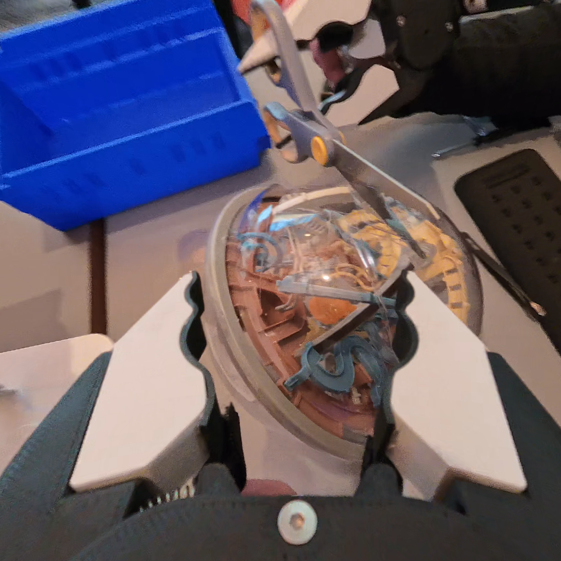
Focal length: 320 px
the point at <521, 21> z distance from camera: 32.2 cm.
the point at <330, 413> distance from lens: 14.4 cm.
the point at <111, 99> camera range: 48.8 cm.
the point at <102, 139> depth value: 47.2 cm.
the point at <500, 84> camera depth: 34.0 cm.
